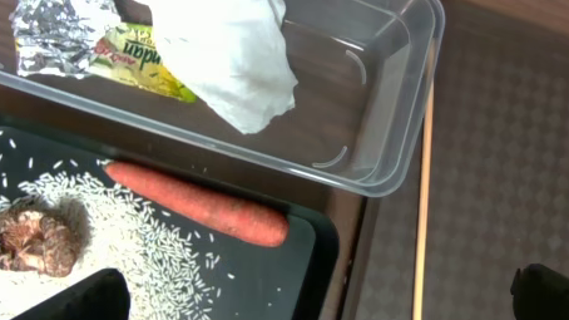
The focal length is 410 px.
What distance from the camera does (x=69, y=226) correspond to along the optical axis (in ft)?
0.947

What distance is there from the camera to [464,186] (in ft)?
1.087

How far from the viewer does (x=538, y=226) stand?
0.334 metres

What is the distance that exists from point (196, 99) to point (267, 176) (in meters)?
0.079

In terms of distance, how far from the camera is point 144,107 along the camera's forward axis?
12.10 inches

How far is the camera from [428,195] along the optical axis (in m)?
0.328

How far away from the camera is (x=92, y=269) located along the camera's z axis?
0.301 metres

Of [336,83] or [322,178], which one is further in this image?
[336,83]

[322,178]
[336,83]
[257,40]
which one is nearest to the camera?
[322,178]

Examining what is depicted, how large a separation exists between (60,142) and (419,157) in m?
0.274

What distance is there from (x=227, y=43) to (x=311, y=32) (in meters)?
0.076

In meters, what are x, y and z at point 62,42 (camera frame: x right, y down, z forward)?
(-0.153, -0.082, 0.293)

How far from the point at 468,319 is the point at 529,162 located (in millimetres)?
144

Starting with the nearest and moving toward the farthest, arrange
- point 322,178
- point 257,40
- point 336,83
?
point 322,178 → point 257,40 → point 336,83

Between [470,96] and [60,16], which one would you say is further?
[470,96]

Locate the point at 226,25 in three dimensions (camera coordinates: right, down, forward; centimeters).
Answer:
(-4.1, -9.6, 29.3)

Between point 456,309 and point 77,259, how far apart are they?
0.289 m

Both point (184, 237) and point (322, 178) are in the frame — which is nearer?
point (322, 178)

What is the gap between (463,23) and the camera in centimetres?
34.2

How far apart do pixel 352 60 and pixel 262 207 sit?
142 millimetres

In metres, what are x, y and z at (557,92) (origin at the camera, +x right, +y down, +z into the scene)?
(0.248, -0.061, 0.345)

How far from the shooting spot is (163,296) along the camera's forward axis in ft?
1.004

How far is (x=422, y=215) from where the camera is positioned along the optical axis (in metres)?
0.325
